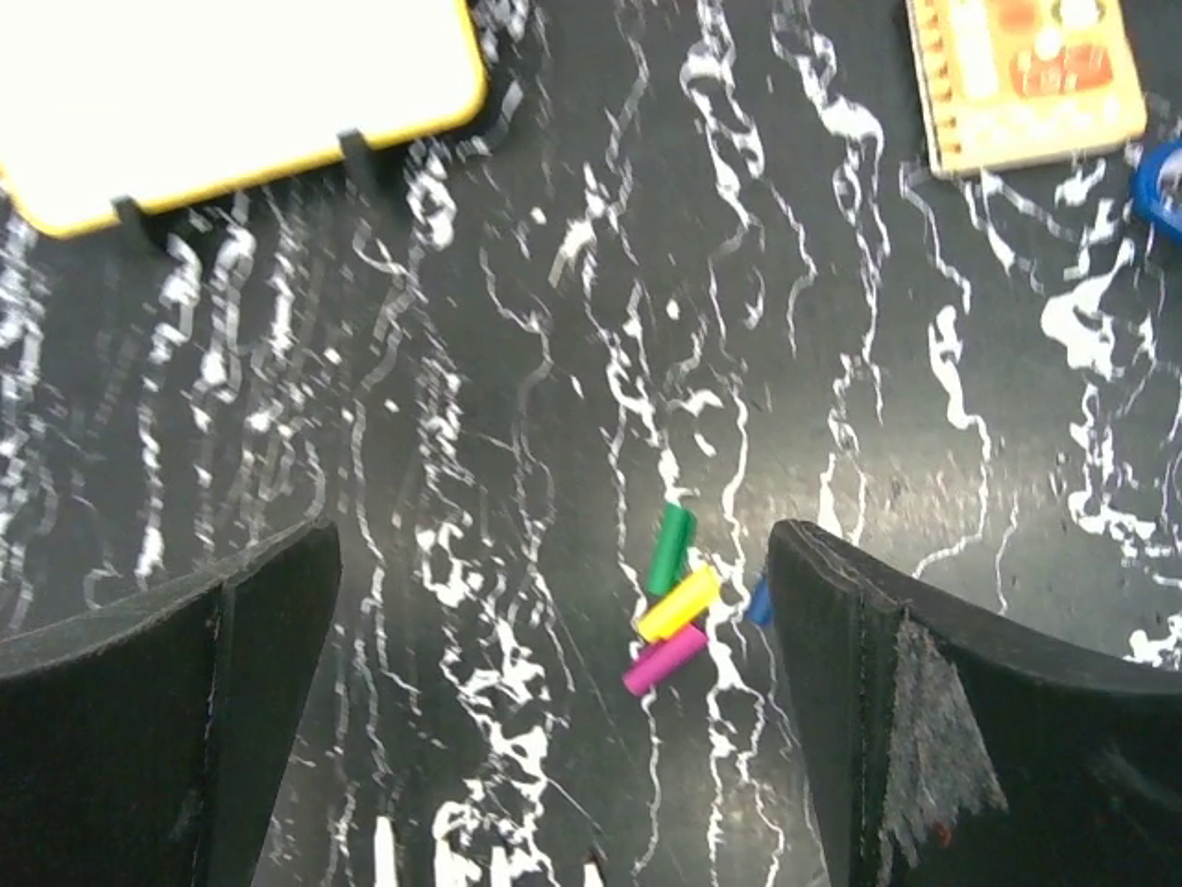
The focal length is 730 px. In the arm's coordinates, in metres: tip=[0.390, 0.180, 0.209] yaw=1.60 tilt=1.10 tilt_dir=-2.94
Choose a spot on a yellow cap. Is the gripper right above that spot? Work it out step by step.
Yellow cap: pixel (699, 590)
Going straight down, the gripper lands at: (697, 562)
Offset right in the image: about 0.002 m
Offset up in the image: about -0.012 m
Image right, in the arm's axes = (cos(yaw), sin(yaw)) = (cos(1.60), sin(1.60)) = (-0.029, 1.000)
Image up, in the arm's axes = (-sin(yaw), cos(yaw)) = (-1.000, -0.029)
Move = offset right * image right + offset up * image up = 0.002 * (-0.029, 1.000) + (-0.012) * (-1.000, -0.029) = (0.012, 0.002) m
Goal = tip + move = (0.390, 0.180) + (0.012, 0.002) = (0.402, 0.182) m
Distance to move = sqrt(0.012^2 + 0.002^2) = 0.012 m
Lined up (within 0.02 m)? 0.012 < 0.02, so yes
